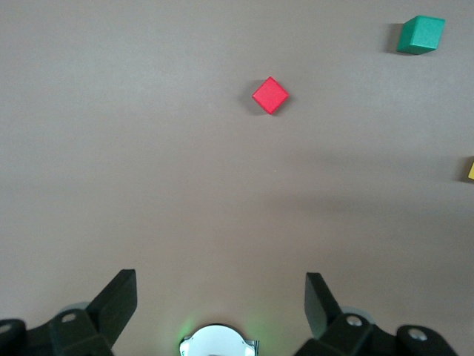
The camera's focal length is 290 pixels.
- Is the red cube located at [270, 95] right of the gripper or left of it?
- right
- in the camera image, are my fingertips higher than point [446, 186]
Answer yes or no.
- no
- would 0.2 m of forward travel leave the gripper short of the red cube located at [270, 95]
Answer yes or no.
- yes
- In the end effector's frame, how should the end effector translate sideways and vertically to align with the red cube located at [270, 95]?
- right: 0.068 m / up: 0.188 m
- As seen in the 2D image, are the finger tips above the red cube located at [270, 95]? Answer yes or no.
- no
